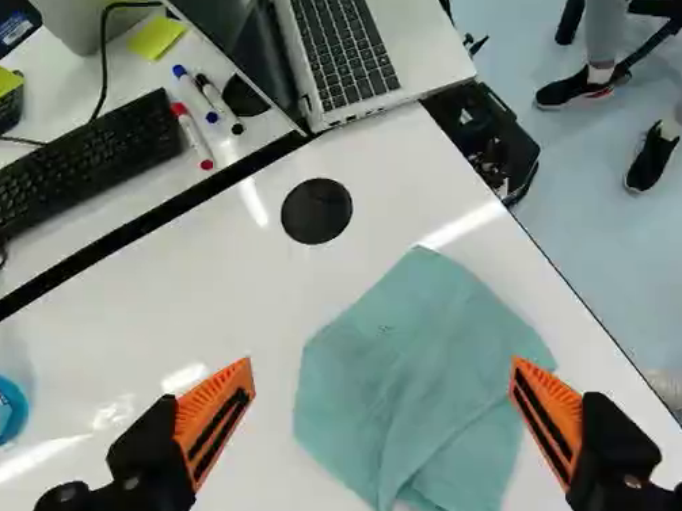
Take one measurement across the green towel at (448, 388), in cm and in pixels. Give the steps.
Physical size ≈ 22.9 cm
Endpoints: (345, 485), (523, 319)
Size in pixels = sqrt((523 - 345)^2 + (485 - 319)^2) = 243 px
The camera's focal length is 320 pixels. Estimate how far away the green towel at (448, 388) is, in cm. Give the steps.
Distance = focal length * physical size / size in pixels = 320 * 22.9 / 243 = 30.2 cm
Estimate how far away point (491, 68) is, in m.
1.393
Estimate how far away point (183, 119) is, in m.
0.439
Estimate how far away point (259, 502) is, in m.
0.316
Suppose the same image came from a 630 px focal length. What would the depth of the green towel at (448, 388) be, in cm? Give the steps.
Distance = focal length * physical size / size in pixels = 630 * 22.9 / 243 = 59.4 cm
